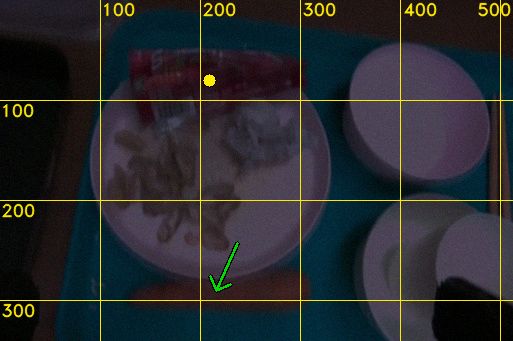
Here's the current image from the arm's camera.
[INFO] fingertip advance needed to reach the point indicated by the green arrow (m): 0.146
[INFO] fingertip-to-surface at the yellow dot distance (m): 0.244
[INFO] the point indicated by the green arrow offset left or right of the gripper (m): 0.014 left
